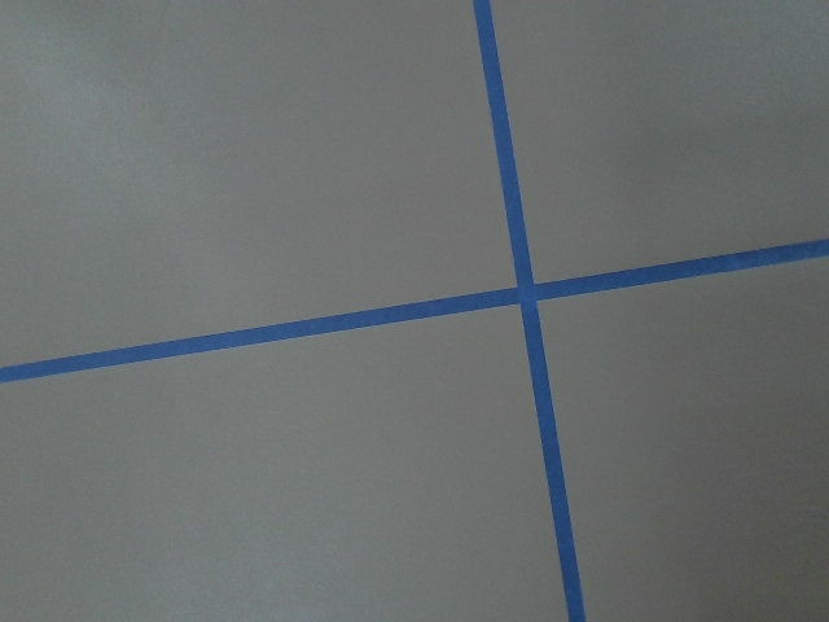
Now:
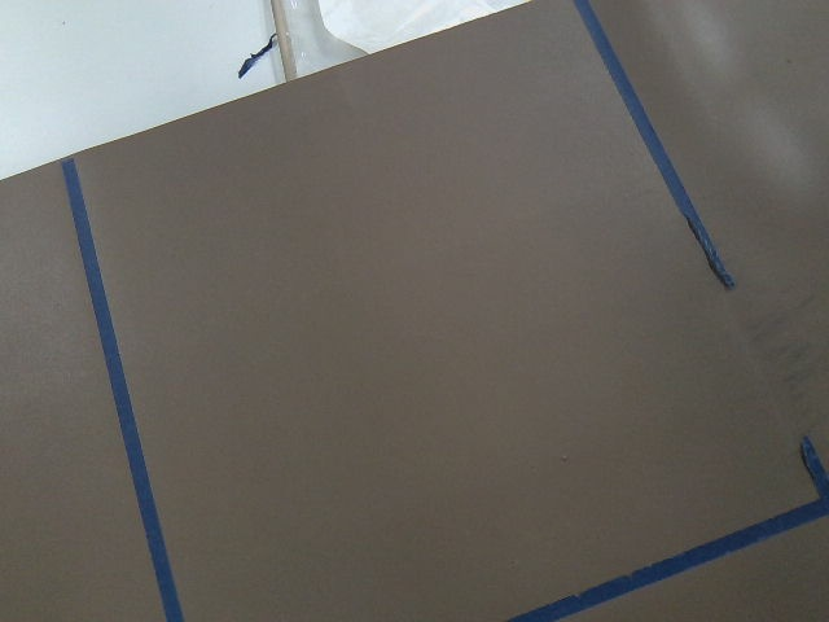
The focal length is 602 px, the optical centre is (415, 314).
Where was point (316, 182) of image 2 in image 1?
out of view
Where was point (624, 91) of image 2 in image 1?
out of view
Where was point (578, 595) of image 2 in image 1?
out of view
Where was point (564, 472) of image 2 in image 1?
out of view
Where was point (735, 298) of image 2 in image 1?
out of view
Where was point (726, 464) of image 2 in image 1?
out of view
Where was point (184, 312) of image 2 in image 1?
out of view
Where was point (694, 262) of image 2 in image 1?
out of view
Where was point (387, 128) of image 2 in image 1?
out of view
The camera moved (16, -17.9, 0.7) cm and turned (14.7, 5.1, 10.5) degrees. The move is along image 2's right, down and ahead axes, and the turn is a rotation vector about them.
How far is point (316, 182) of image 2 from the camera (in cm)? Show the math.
In image 1: out of view, so can't triangulate
Estimated depth ≈ 43.3 cm
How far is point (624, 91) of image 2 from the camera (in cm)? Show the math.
In image 1: out of view, so can't triangulate
Estimated depth ≈ 43.9 cm
